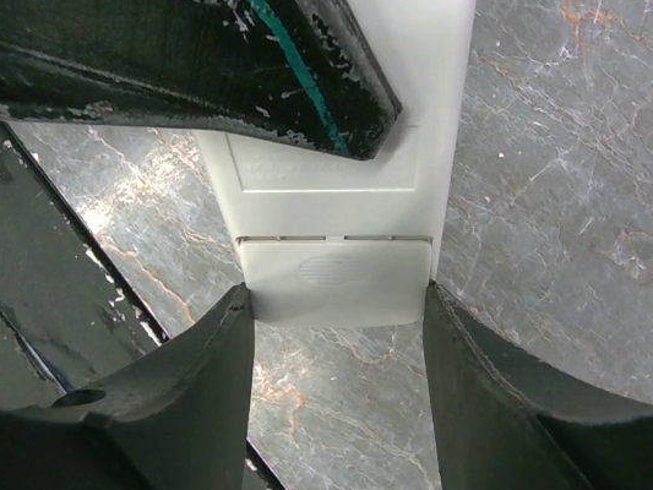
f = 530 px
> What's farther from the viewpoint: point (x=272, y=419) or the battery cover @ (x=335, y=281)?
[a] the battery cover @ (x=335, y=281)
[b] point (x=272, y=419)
[b] point (x=272, y=419)
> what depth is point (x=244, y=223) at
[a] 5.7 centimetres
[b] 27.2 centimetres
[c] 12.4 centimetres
[c] 12.4 centimetres
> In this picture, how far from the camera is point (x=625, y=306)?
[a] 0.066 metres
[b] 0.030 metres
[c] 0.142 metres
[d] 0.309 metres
[d] 0.309 metres
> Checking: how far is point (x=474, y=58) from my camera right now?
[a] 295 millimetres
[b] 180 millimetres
[a] 295 millimetres
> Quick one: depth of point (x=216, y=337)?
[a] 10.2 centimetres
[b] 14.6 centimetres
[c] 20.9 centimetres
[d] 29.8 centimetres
[a] 10.2 centimetres
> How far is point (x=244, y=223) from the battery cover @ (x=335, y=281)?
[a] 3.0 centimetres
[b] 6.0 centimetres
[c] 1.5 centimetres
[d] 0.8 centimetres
[a] 3.0 centimetres
